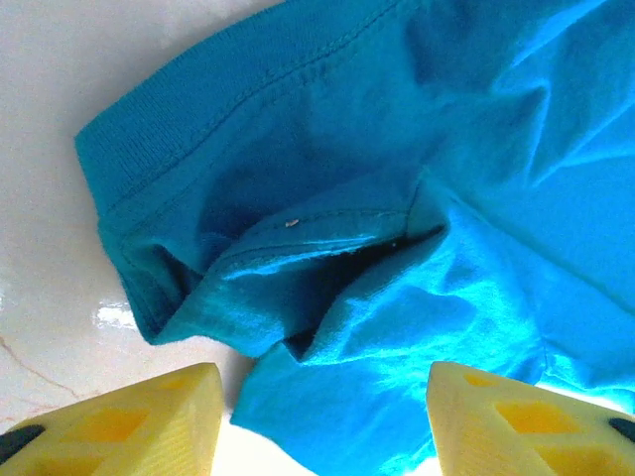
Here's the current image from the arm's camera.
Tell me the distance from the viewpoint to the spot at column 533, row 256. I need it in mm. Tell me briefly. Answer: I'd estimate 189 millimeters.
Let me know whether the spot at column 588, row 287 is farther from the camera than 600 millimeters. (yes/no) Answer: No
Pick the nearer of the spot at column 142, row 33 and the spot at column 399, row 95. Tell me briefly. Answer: The spot at column 142, row 33, by the look of it.
